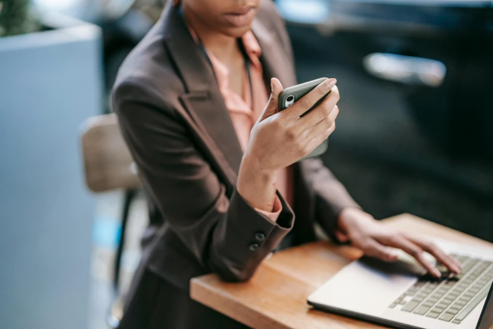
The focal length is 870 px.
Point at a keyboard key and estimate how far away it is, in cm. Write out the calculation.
Pixel: (472, 305)
Edge pixels: (458, 319), (487, 289)
Size in the image = sqrt((487 - 458)^2 + (319 - 289)^2) = 42 px
Actual size ≈ 7.1 cm
Distance from the camera = focal length * actual size / size in the image = 870 * 7.1 / 42 = 147.1 cm
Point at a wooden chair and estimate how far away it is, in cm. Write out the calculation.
Pixel: (109, 178)
Edge pixels: (104, 115), (117, 325)
Size in the image = sqrt((117 - 104)^2 + (325 - 115)^2) = 210 px
Actual size ≈ 53.0 cm
Distance from the camera = focal length * actual size / size in the image = 870 * 53.0 / 210 = 219.6 cm
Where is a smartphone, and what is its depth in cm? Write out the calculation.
Pixel: (294, 97)
Edge pixels: (296, 85), (319, 155)
Size in the image = sqrt((319 - 296)^2 + (155 - 85)^2) = 74 px
Actual size ≈ 11.5 cm
Distance from the camera = focal length * actual size / size in the image = 870 * 11.5 / 74 = 135.2 cm
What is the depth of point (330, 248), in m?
1.76
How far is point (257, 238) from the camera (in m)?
1.55
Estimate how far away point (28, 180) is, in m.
2.28
